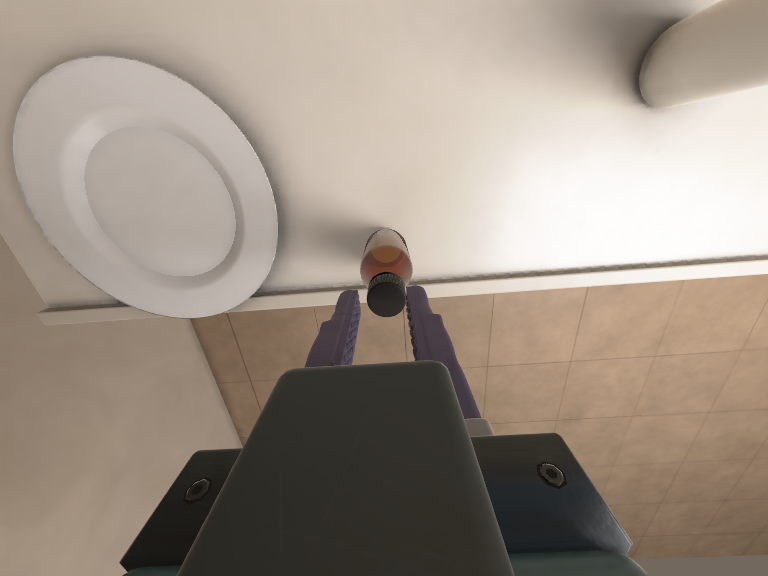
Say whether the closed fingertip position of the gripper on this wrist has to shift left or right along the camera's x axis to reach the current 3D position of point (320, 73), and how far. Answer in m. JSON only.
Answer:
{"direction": "left", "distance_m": 0.059}

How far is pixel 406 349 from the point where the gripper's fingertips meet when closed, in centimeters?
133.4

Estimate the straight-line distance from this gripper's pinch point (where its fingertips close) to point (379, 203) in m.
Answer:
0.164

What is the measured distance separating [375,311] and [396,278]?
28 millimetres

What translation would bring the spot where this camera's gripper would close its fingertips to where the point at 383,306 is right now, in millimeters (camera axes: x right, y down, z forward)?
(0, 5, 21)

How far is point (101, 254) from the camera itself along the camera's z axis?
0.307 meters

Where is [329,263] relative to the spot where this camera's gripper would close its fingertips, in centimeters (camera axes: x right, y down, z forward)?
(-6.5, -3.7, 15.7)

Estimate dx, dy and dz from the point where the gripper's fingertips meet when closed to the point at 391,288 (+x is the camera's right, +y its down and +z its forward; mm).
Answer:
(6, -7, 15)

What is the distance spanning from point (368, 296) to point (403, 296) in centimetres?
2.4

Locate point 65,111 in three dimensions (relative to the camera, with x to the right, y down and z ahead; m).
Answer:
(-0.297, -0.165, 0.251)

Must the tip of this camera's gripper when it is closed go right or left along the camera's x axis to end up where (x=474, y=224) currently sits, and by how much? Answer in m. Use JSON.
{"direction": "right", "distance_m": 0.104}

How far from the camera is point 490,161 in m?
0.281

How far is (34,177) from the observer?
273 mm

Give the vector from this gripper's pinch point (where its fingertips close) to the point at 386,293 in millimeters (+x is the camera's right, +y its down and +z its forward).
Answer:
(2, -4, 17)

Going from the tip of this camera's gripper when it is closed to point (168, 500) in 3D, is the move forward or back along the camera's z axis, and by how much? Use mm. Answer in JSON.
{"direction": "back", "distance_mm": 118}

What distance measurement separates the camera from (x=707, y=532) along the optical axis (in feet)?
6.980

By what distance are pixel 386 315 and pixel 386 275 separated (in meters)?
0.029

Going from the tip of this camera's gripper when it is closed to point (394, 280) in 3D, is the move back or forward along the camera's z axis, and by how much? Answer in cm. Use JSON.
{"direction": "forward", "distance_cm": 2.0}

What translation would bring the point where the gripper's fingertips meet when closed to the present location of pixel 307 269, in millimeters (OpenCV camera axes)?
(-93, -30, 160)

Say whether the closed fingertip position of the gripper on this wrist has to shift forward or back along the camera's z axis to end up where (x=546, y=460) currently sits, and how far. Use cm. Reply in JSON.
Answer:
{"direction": "back", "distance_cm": 11.6}
